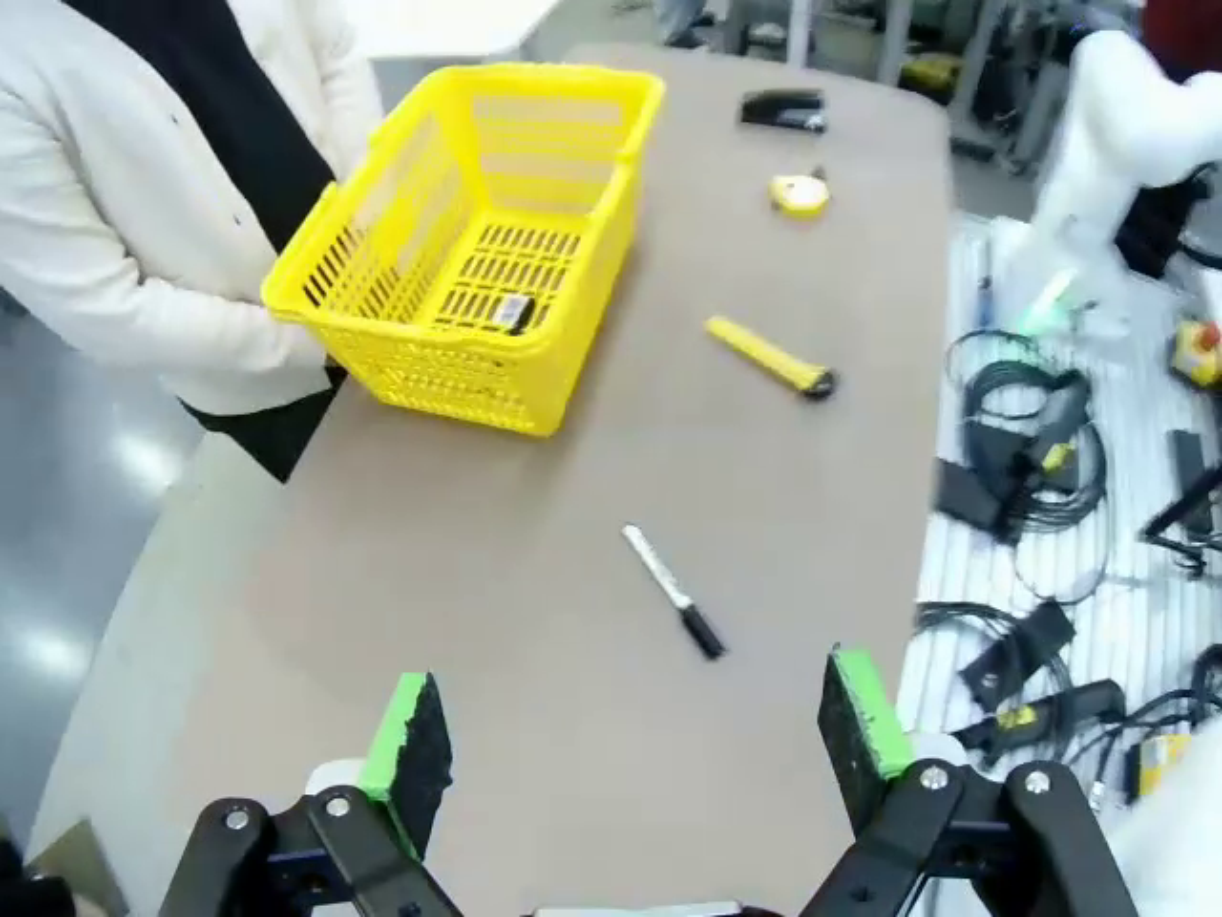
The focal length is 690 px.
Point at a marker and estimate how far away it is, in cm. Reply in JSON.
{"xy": [673, 595], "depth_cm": 55.8}
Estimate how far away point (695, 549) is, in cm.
58.0
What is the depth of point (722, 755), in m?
0.498
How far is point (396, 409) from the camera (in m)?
0.667
